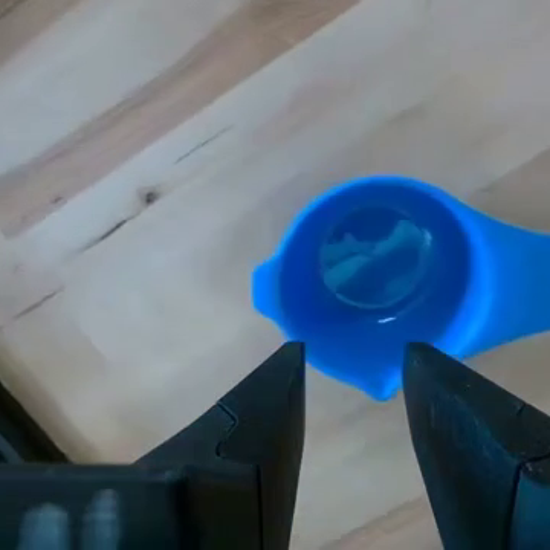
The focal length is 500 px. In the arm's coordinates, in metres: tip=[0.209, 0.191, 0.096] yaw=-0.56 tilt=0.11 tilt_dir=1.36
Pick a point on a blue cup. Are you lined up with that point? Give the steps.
Blue cup: pixel (397, 269)
Where the gripper would land: (349, 266)
Gap right in the picture ≈ 0.021 m
Gap up in the picture ≈ -0.001 m
Picture right, in the arm's axes = (cos(yaw), sin(yaw)) = (cos(-0.56), sin(-0.56)) = (0.847, -0.531)
Picture up, in the arm's axes = (-sin(yaw), cos(yaw)) = (0.531, 0.847)
Move = gap right · picture right + gap up · picture up = 0.021 · (0.847, -0.531) + (-0.001) · (0.531, 0.847) = (0.017, -0.012) m
Goal = tip + move = (0.209, 0.191) + (0.017, -0.012) = (0.226, 0.179) m
Distance to move = √(0.017² + (-0.012)²) = 0.021 m
Lined up (within 0.02 m)? 0.021 ≥ 0.02, so no
